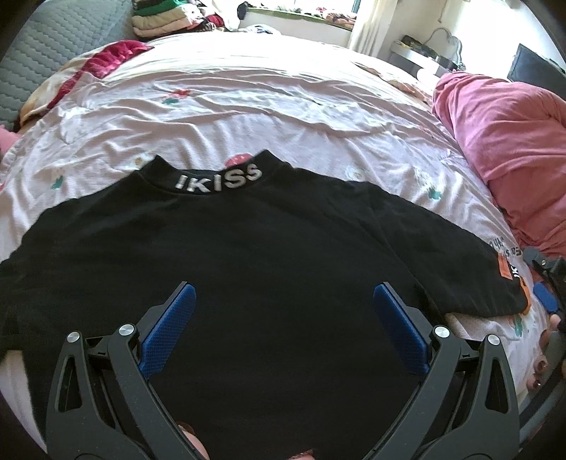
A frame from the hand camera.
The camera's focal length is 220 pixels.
Which is farther out, pixel (442,251) or pixel (172,392)? Reply in plain English. Out of pixel (442,251) and pixel (172,392), the one further from the camera is pixel (442,251).
What's the camera depth reading for pixel (126,265)? Reply in plain English. Along the camera's viewing axis, pixel (126,265) is 150 mm out.
What depth does the camera see pixel (276,385) at? Reply in plain English. The estimated depth of pixel (276,385) from the camera is 121 mm.
